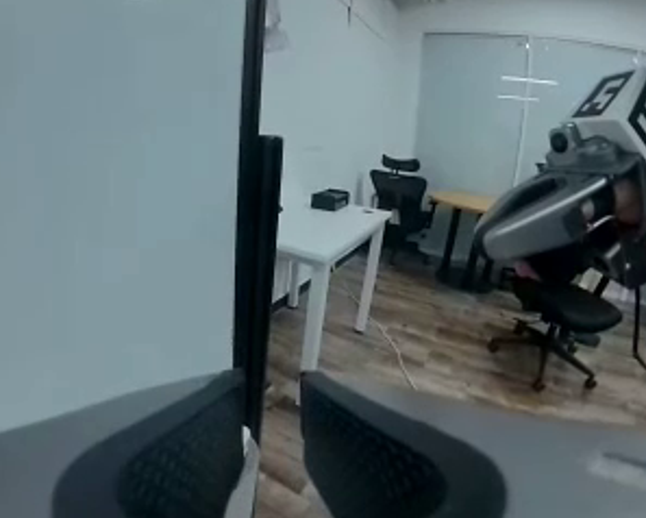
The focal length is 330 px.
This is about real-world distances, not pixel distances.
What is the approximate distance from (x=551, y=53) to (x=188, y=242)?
12.950 ft

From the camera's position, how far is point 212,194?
20.3 centimetres

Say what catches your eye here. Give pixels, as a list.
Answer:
- white box (244,495)

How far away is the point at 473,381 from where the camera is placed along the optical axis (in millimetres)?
1779

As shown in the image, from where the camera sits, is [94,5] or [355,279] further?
[355,279]

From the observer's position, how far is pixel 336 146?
2.348 m

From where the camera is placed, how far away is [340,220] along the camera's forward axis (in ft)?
5.403

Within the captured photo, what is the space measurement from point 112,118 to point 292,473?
1360 mm

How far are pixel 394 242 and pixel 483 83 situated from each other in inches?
74.32

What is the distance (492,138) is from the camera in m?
3.113

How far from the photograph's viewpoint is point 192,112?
168 millimetres

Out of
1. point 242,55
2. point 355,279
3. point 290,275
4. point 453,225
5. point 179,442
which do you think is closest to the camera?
point 179,442

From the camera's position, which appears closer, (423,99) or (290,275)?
(290,275)

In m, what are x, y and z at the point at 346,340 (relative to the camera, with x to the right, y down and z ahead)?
(0.150, 0.497, 2.017)

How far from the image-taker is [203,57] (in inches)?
6.34

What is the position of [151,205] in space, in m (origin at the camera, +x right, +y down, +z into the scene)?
(-0.093, -0.028, 0.160)

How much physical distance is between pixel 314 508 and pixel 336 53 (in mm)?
2512

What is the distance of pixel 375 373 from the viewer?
177.9 cm
